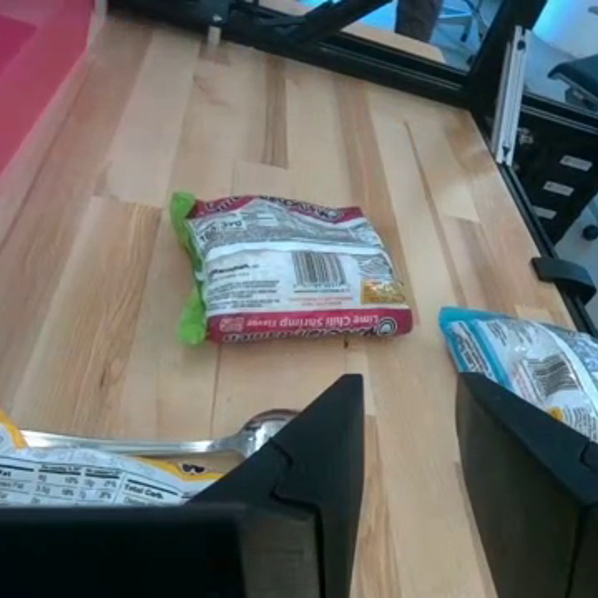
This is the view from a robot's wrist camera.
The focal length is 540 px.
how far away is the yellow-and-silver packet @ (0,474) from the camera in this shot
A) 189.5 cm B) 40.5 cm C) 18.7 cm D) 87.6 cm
C
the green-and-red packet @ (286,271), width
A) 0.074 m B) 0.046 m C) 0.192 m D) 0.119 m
D
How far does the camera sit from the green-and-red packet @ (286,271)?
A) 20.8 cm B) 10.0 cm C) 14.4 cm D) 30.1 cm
D
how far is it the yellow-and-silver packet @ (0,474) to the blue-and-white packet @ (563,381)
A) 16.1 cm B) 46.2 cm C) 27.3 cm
C
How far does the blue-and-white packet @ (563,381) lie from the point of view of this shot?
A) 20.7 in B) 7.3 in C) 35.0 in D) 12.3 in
D
